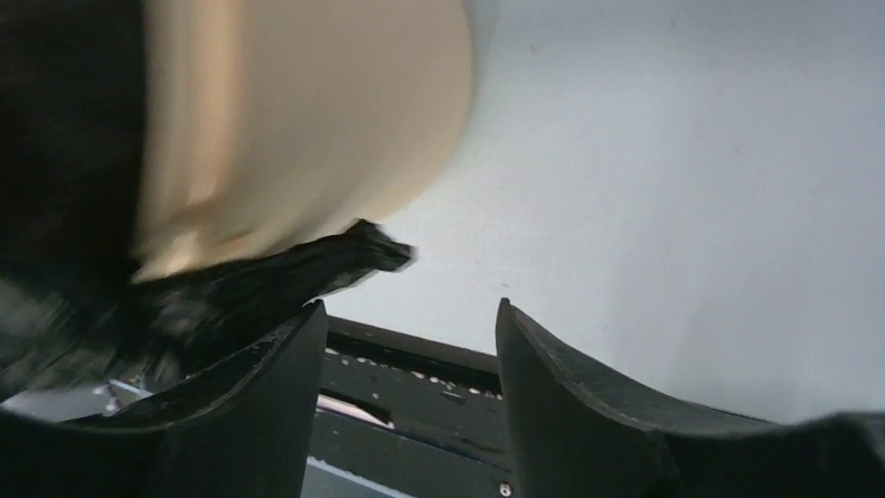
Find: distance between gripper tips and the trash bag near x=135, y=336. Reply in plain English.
It measures 0.076 m.
